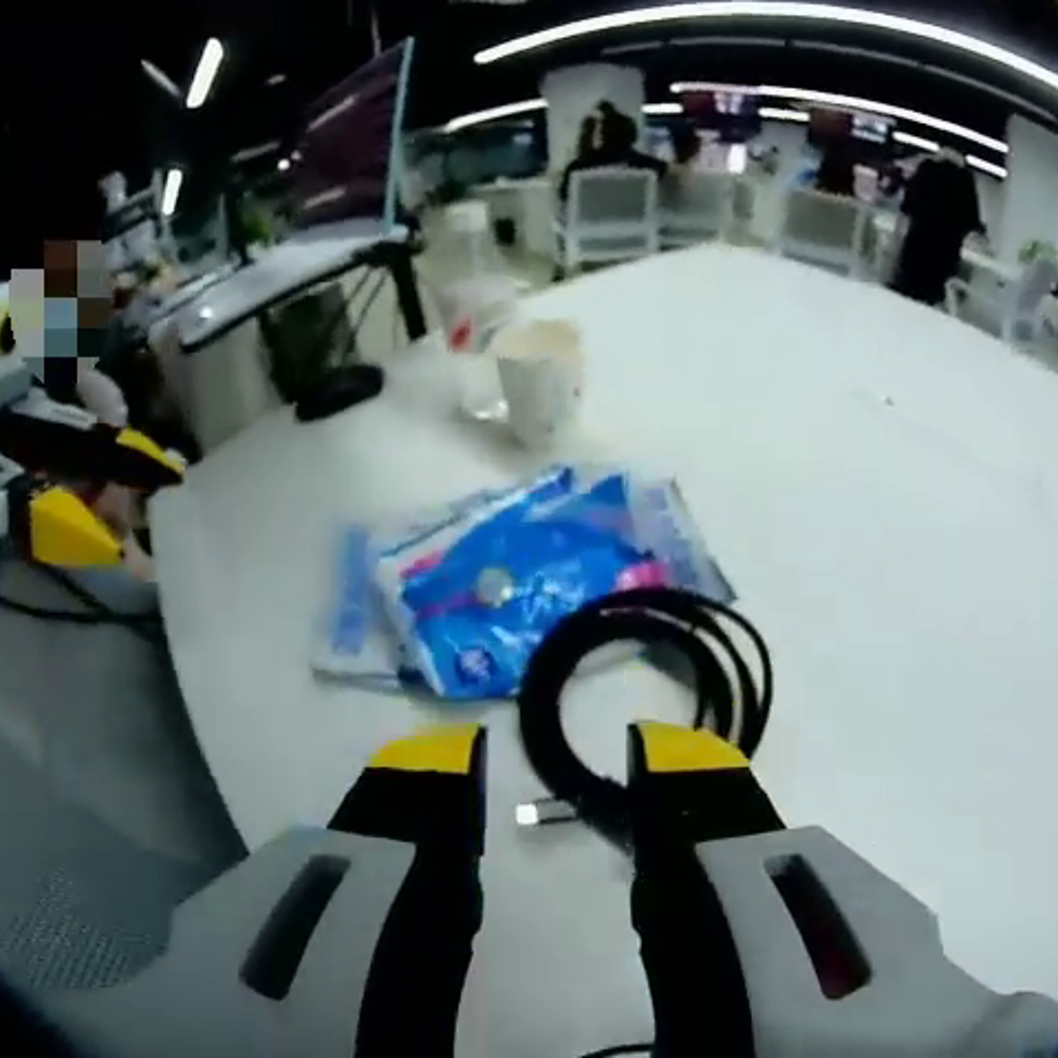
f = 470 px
To slide the cup away from the black mouse, which way do I push it, right or left, from the camera's view?
right
Counting pixel columns from the left edge, does the cup sit in a lower-numbered column than the black mouse?
no
